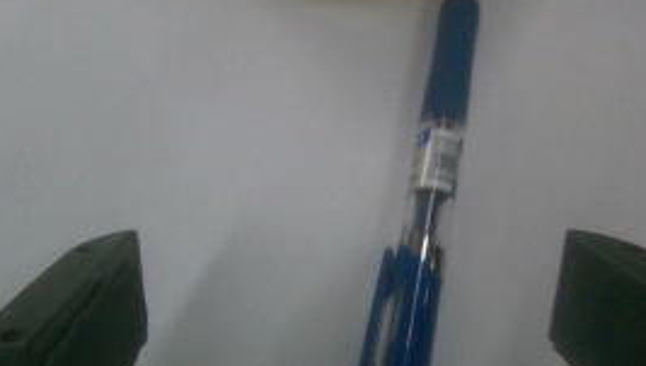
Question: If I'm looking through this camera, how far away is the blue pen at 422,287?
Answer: About 12.5 centimetres

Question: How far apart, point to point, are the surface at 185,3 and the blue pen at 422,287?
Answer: About 10.5 centimetres

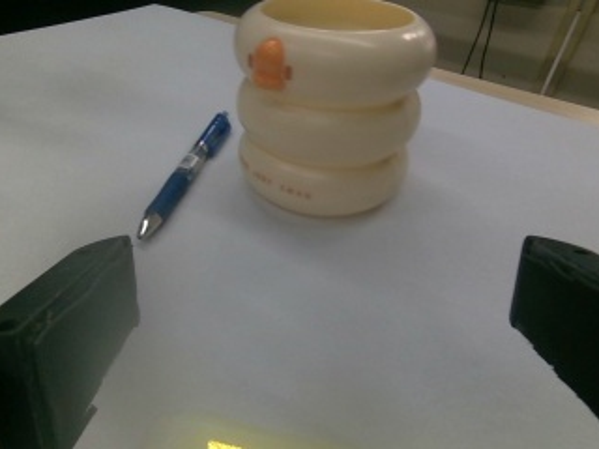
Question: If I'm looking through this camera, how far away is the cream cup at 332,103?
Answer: About 18.4 centimetres

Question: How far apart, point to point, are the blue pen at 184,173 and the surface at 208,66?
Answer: About 20.9 centimetres

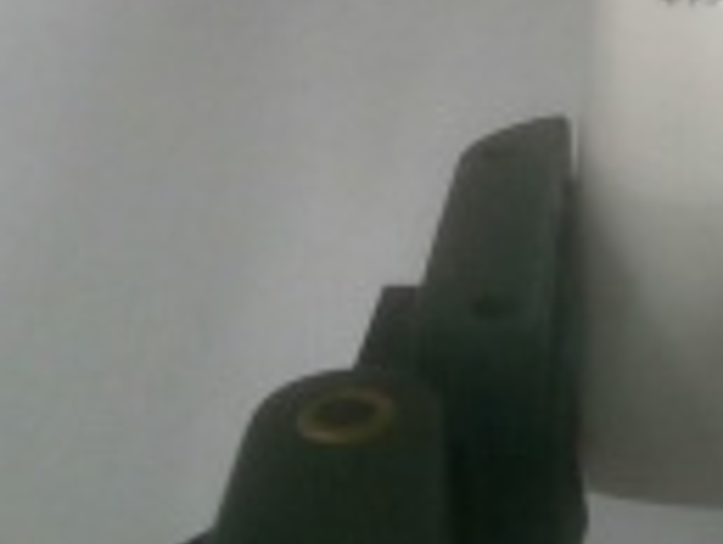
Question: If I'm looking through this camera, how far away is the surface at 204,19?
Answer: About 18.6 centimetres

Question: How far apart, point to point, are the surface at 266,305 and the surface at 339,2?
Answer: About 4.7 centimetres

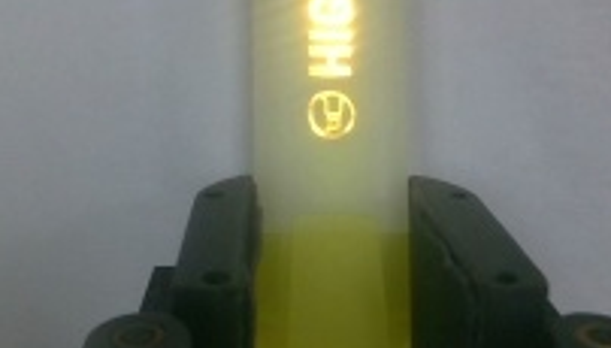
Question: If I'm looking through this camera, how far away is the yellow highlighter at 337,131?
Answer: About 9.3 centimetres

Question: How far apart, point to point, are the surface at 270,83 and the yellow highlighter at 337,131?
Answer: About 1.2 centimetres

